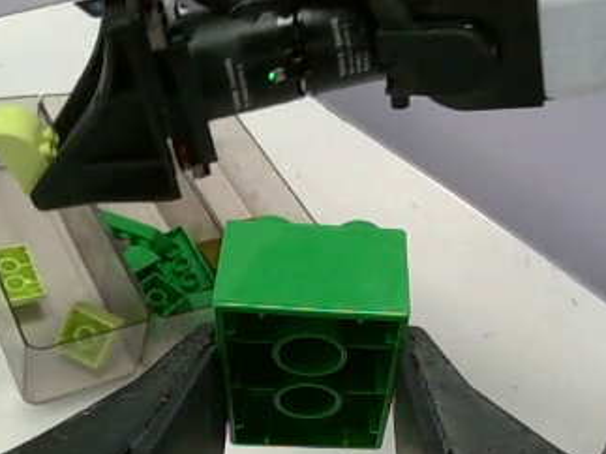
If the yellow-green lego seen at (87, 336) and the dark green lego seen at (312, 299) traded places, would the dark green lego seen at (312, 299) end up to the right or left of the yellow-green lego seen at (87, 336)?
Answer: left
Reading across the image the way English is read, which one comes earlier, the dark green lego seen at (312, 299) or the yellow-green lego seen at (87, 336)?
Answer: the yellow-green lego
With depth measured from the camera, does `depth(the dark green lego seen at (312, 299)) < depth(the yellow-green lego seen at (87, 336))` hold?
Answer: yes
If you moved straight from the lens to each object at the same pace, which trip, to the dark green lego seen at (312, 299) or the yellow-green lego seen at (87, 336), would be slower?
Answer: the yellow-green lego
